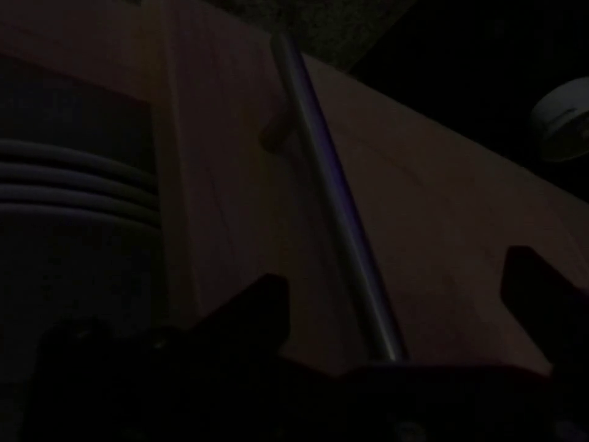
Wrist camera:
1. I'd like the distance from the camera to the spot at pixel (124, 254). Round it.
20 centimeters
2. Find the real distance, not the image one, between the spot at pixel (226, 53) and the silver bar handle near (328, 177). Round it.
10 centimeters
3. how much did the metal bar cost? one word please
unknown
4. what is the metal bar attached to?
it's attached to a wooden panel.
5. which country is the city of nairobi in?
kenya
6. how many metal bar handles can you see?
there's just one metal bar handle.
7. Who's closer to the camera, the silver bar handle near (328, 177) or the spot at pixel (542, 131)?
The silver bar handle near (328, 177)
